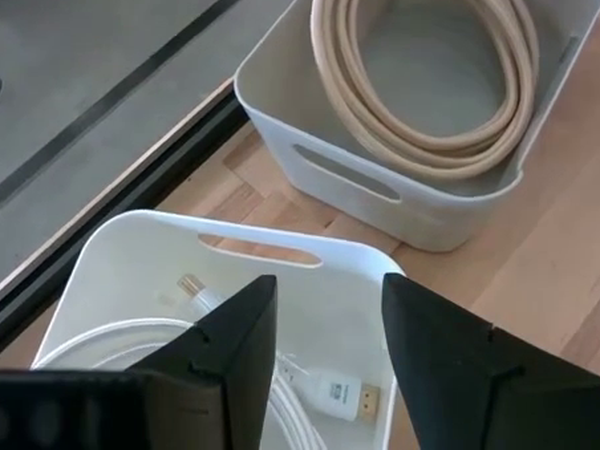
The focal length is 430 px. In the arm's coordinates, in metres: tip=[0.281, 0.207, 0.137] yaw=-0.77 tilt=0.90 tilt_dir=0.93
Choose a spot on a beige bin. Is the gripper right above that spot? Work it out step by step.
Beige bin: pixel (390, 183)
Where the gripper would land: (348, 379)
Error right in the picture: about 0.027 m
Error up in the picture: about 0.069 m
Picture right, in the arm's axes = (cos(yaw), sin(yaw)) = (cos(-0.77), sin(-0.77)) = (0.718, -0.696)
Picture up, in the arm's axes = (-sin(yaw), cos(yaw)) = (0.696, 0.718)
Move = error right * picture right + error up * picture up = 0.027 * (0.718, -0.696) + 0.069 * (0.696, 0.718) = (0.067, 0.031) m
New position = tip + move = (0.281, 0.207) + (0.067, 0.031) = (0.348, 0.238) m
Length of the move = sqrt(0.067^2 + 0.031^2) = 0.074 m
Lined up (within 0.02 m)? 0.074 >= 0.02, so no
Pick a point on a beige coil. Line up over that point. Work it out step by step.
Beige coil: pixel (429, 64)
Where the gripper would land: (348, 379)
Error right in the picture: about 0.071 m
Error up in the picture: about 0.203 m
Picture right, in the arm's axes = (cos(yaw), sin(yaw)) = (cos(-0.77), sin(-0.77)) = (0.718, -0.696)
Picture up, in the arm's axes = (-sin(yaw), cos(yaw)) = (0.696, 0.718)
Move = error right * picture right + error up * picture up = 0.071 * (0.718, -0.696) + 0.203 * (0.696, 0.718) = (0.192, 0.096) m
New position = tip + move = (0.281, 0.207) + (0.192, 0.096) = (0.473, 0.303) m
Length of the move = sqrt(0.192^2 + 0.096^2) = 0.215 m
Lined up before moving (within 0.02 m)? 0.215 >= 0.02, so no
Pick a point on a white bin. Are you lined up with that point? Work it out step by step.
White bin: pixel (124, 259)
Where the gripper would land: (348, 379)
Error right in the picture: about -0.098 m
Error up in the picture: about 0.046 m
Picture right, in the arm's axes = (cos(yaw), sin(yaw)) = (cos(-0.77), sin(-0.77)) = (0.718, -0.696)
Picture up, in the arm's axes = (-sin(yaw), cos(yaw)) = (0.696, 0.718)
Move = error right * picture right + error up * picture up = -0.098 * (0.718, -0.696) + 0.046 * (0.696, 0.718) = (-0.038, 0.101) m
New position = tip + move = (0.281, 0.207) + (-0.038, 0.101) = (0.243, 0.308) m
Length of the move = sqrt((-0.038)^2 + 0.101^2) = 0.108 m
Lined up (within 0.02 m)? 0.108 >= 0.02, so no
